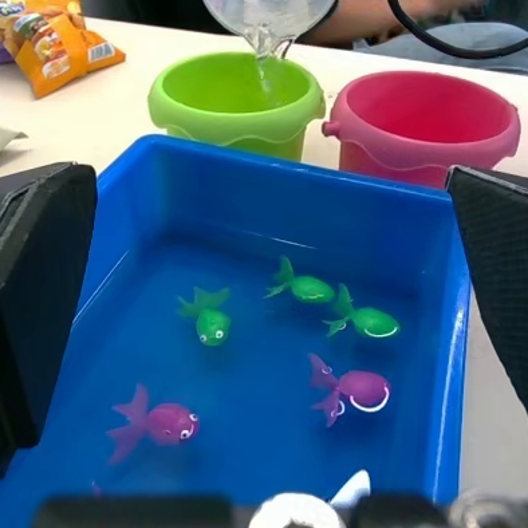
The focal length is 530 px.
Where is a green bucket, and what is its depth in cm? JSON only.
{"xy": [209, 98], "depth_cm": 40.4}
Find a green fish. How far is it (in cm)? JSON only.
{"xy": [311, 290], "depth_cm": 30.4}
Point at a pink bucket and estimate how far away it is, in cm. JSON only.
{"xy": [406, 125], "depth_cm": 38.7}
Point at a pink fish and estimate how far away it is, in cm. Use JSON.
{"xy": [170, 424], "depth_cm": 23.7}
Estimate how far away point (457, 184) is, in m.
0.098
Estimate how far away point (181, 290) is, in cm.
31.6
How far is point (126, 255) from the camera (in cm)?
33.0
